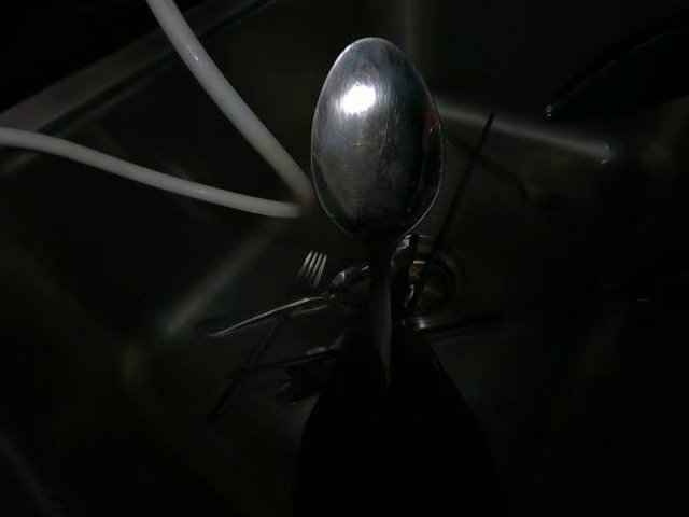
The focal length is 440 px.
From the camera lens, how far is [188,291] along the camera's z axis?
383mm

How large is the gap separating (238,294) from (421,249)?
17.1cm

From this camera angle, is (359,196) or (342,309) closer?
(359,196)

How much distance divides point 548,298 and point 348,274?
6.64 inches

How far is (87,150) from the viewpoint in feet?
0.879

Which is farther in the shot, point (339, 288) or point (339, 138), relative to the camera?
point (339, 288)

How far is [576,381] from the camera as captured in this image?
0.302m

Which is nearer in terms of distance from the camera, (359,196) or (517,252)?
(359,196)

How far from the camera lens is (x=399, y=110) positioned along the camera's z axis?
4.61 inches

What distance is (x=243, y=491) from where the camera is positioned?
0.935ft

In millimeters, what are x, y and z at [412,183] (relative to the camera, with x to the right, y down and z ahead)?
(17, -20, 119)

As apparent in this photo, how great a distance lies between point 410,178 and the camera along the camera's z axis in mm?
119

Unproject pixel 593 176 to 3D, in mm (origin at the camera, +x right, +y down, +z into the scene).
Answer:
(240, -82, 432)

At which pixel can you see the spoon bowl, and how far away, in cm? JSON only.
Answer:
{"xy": [378, 134], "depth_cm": 11.8}

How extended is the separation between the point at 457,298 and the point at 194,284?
22.8 centimetres

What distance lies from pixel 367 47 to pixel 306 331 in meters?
0.275

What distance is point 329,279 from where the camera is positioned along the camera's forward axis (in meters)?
0.396

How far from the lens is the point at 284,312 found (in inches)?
14.94
